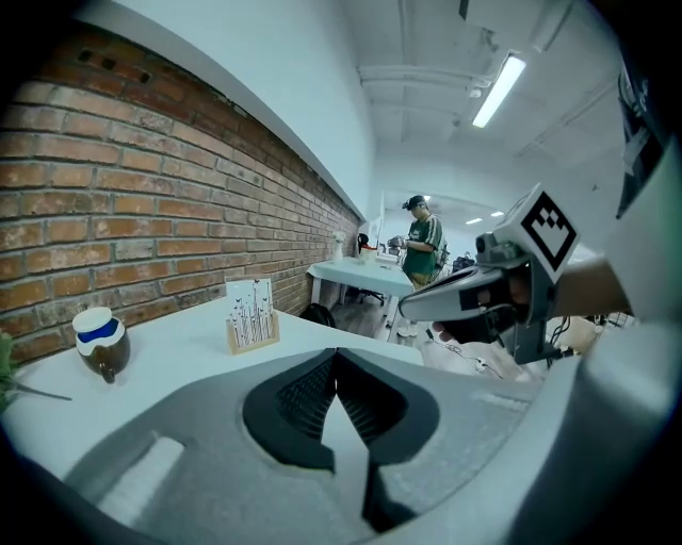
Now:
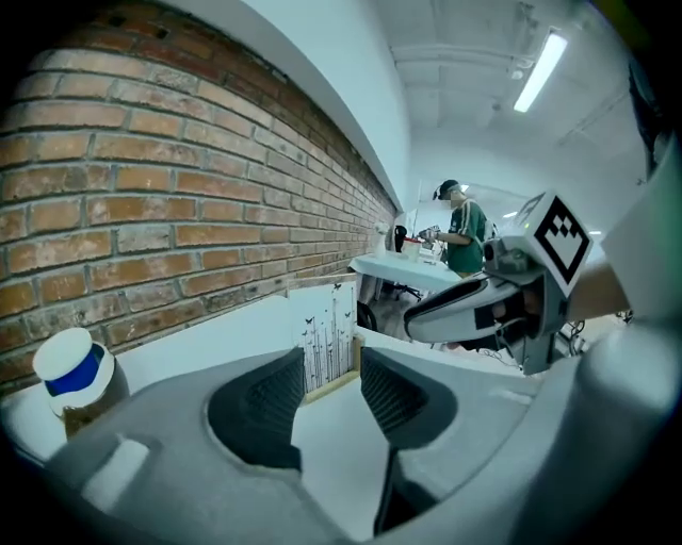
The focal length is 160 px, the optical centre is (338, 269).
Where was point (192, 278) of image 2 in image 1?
[168, 280]
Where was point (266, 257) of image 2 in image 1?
[227, 264]
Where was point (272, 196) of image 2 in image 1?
[231, 214]
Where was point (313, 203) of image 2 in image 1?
[269, 218]
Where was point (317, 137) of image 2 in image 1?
[272, 161]
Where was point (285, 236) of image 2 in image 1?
[242, 247]
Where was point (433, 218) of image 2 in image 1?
[396, 227]
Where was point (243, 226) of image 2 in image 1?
[208, 239]
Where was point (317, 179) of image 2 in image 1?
[272, 197]
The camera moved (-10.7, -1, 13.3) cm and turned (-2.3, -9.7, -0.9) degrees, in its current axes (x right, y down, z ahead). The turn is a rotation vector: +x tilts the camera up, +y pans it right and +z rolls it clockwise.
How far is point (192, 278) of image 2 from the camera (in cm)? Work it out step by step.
Same point in image 1: (168, 280)
Lens distortion: too large to triangulate
Depth by eye ≈ 29.8 cm
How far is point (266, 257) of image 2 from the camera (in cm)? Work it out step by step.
Same point in image 1: (227, 264)
Lens distortion: too large to triangulate
Depth by eye ≈ 49.4 cm
